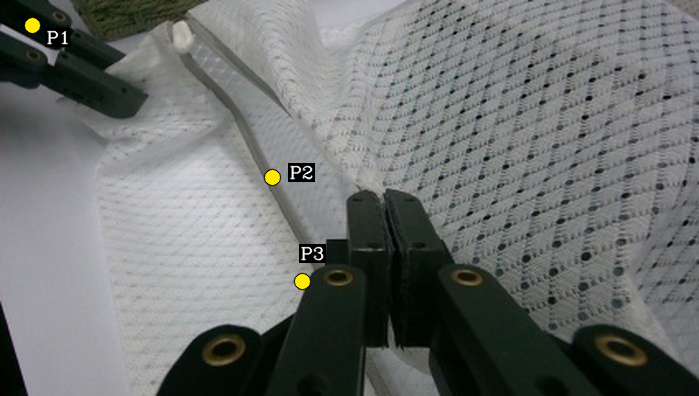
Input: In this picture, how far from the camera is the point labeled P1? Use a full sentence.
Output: Measured from the camera, the point labeled P1 is 190 mm away.
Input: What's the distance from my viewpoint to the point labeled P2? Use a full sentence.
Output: The estimated depth of the point labeled P2 from the camera is 198 mm.
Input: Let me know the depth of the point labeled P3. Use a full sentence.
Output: The range from the camera to the point labeled P3 is 173 mm.
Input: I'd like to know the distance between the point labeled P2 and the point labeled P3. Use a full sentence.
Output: The straight-line distance between the point labeled P2 and the point labeled P3 is 61 mm.
